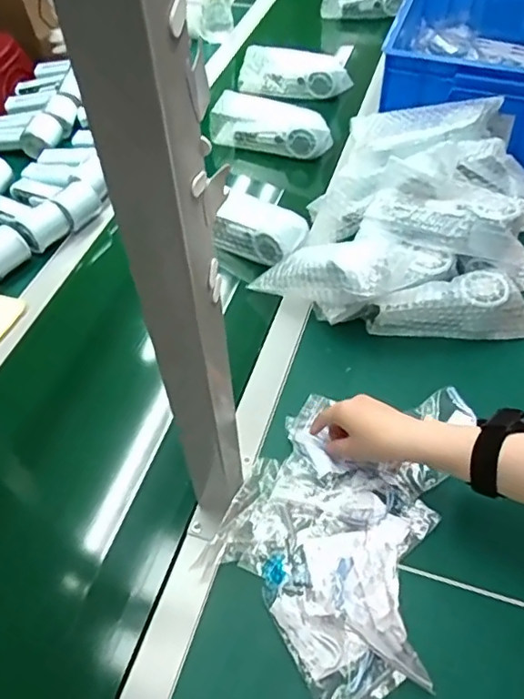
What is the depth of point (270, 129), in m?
0.939
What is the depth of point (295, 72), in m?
1.046
